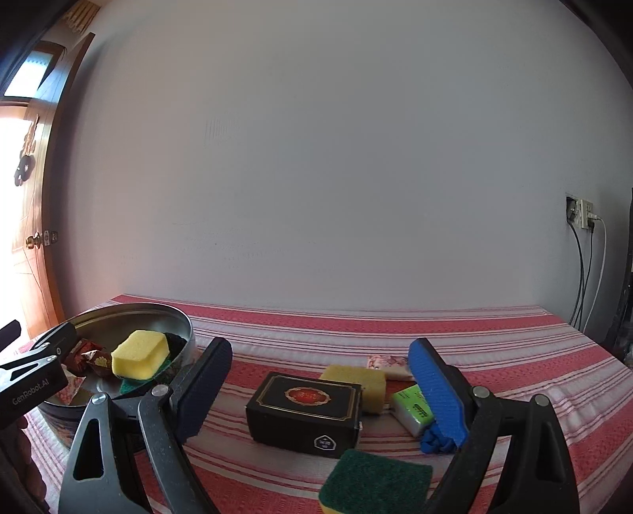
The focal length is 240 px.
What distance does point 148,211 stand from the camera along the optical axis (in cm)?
47.2

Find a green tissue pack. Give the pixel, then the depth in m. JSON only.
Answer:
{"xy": [414, 409], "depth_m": 0.177}

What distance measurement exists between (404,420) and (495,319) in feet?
1.156

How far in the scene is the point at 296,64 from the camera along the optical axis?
366 millimetres

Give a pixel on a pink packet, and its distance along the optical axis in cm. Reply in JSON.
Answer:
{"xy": [390, 363], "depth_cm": 25.9}

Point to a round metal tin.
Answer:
(185, 332)

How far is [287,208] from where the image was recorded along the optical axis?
0.443 meters

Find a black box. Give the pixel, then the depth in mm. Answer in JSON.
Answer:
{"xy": [304, 409], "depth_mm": 159}

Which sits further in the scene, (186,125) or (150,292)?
(150,292)

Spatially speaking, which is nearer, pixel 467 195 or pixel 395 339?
pixel 395 339

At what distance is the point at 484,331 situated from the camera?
351 mm

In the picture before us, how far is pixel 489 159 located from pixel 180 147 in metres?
0.666

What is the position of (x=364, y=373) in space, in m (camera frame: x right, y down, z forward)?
(0.047, 0.102, 0.227)

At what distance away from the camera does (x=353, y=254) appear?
45.3 cm

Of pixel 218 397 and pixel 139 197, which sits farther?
pixel 139 197

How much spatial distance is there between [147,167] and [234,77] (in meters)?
0.294

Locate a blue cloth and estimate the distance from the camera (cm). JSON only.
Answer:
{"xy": [437, 439], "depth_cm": 14.2}

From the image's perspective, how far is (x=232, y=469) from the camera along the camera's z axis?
137 mm

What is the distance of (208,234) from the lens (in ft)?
1.542

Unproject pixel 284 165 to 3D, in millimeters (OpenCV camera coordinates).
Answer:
(-63, -199, 424)

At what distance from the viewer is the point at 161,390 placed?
0.065 meters

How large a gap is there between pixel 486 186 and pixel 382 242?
0.259 m

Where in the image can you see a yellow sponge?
[358,381]
